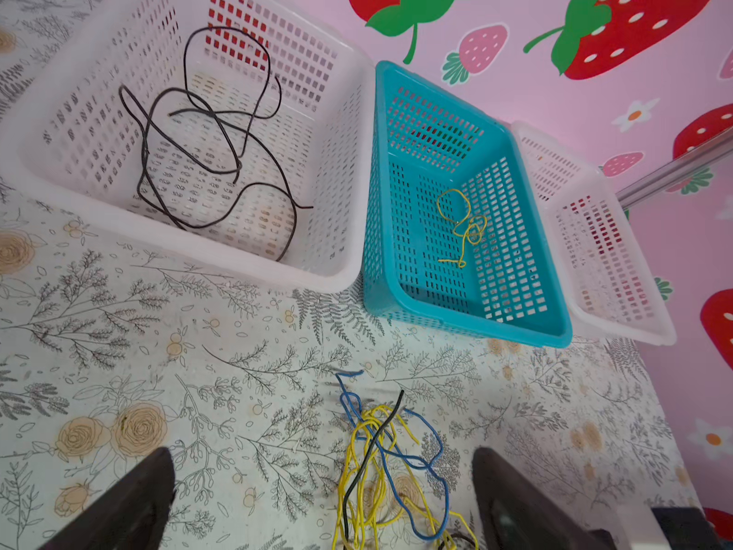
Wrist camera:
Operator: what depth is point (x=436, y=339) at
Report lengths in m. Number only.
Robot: 0.429
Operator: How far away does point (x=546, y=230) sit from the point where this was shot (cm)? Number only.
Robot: 70.4
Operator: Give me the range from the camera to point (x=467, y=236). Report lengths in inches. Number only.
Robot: 21.1
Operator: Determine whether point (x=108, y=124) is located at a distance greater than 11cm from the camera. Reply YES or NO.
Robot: YES
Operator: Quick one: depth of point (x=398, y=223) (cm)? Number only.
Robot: 47.8
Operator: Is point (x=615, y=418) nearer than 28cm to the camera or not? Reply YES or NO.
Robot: NO
